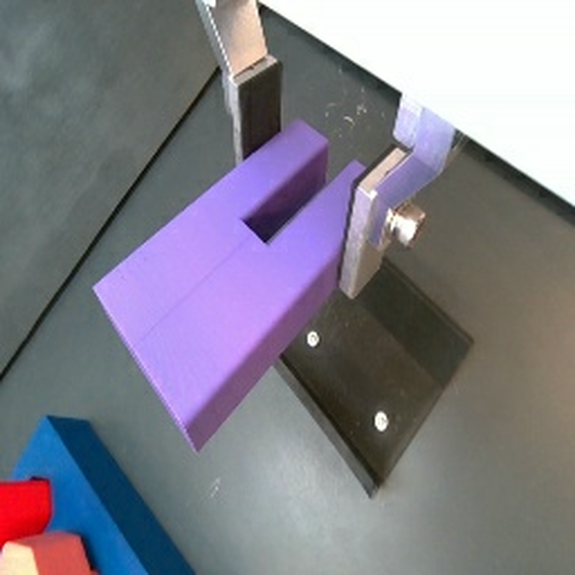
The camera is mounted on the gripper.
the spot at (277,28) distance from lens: 429 millimeters.
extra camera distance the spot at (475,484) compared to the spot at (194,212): 118 millimeters.
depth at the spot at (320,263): 126 millimeters.
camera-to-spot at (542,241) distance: 280 millimeters.
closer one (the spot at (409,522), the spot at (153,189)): The spot at (409,522).
